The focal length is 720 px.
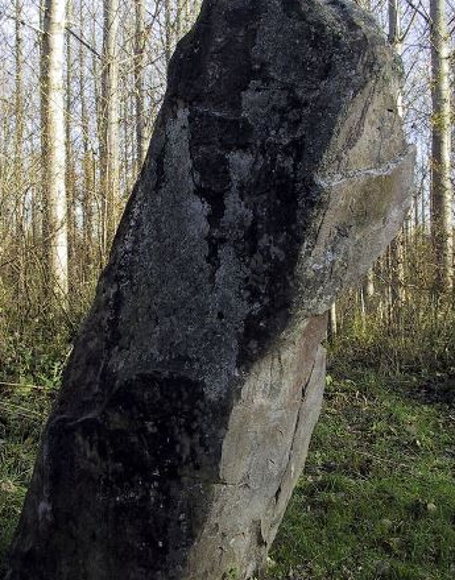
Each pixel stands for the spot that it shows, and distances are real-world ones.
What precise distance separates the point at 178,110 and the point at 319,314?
3.81 feet

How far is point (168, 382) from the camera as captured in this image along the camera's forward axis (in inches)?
125

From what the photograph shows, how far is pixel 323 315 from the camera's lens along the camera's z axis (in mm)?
3467

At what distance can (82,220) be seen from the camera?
31.0 feet

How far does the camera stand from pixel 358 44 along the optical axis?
3.23 meters

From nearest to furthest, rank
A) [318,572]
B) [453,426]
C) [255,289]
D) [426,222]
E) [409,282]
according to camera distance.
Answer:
[255,289], [318,572], [453,426], [409,282], [426,222]

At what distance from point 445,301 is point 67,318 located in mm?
4529

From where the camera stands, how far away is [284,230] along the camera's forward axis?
3153mm

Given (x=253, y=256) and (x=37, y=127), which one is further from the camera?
(x=37, y=127)

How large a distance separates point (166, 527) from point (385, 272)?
710cm

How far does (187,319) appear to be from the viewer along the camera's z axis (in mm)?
3224

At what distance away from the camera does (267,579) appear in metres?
3.62

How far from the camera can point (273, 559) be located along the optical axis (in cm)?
391

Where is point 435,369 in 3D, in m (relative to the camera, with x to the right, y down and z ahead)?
(2.37, 0.90, 8.35)

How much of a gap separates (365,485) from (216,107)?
2.96 m

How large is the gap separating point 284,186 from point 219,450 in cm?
118

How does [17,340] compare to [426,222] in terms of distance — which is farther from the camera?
[426,222]

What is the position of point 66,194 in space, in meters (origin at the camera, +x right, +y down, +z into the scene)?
(-2.05, -1.22, 9.13)

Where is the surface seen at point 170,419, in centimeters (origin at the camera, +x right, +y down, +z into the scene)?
(-25, 57, 317)

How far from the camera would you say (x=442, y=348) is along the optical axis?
8469 mm

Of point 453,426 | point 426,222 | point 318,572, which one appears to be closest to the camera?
point 318,572

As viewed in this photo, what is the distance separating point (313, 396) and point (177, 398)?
82 centimetres

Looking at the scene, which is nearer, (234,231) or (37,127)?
(234,231)
